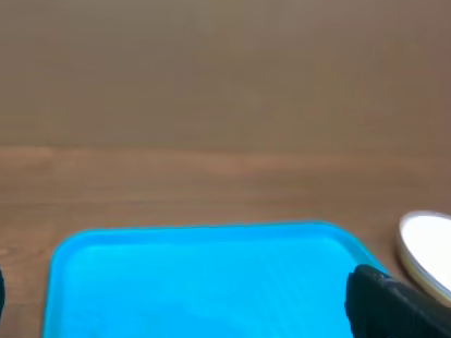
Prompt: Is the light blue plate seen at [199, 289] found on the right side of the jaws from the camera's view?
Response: yes

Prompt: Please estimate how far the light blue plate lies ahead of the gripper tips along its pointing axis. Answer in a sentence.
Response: It's 228 mm.

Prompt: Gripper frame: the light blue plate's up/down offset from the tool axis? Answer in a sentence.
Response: Nudge it 245 mm down.

